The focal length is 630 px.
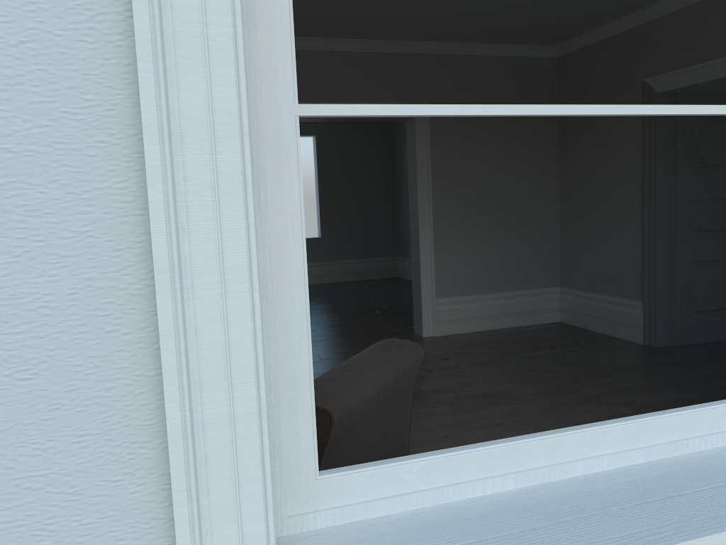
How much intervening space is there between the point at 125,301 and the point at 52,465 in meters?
0.22

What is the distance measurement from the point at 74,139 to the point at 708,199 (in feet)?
18.0

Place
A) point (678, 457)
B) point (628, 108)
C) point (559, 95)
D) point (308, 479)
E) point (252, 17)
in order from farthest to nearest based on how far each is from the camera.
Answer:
1. point (559, 95)
2. point (678, 457)
3. point (628, 108)
4. point (308, 479)
5. point (252, 17)

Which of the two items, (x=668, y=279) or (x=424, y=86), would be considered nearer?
(x=668, y=279)

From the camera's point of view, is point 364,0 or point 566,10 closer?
point 364,0

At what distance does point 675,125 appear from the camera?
508 centimetres

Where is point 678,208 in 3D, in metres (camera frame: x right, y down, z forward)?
(2.58, -0.49, 5.14)

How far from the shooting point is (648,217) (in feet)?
17.0

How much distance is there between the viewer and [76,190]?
768 millimetres

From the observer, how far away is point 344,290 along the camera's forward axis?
9.51 metres

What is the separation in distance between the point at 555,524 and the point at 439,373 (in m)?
3.75

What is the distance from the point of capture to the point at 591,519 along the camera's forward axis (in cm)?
103

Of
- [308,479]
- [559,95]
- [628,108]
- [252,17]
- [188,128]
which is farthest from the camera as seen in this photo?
[559,95]

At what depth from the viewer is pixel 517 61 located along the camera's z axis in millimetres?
6106

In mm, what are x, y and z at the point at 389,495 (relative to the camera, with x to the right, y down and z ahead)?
(46, 392, 1085)

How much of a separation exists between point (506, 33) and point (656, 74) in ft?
4.32

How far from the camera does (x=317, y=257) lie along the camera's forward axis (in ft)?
34.3

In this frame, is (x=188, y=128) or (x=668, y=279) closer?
(x=188, y=128)

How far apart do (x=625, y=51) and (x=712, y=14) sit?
0.88 m

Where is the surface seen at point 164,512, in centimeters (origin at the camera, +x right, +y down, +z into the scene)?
(-26, 32, 83)

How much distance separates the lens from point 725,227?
526 centimetres

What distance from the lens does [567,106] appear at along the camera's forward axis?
1126 mm

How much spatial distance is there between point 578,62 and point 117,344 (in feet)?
19.7
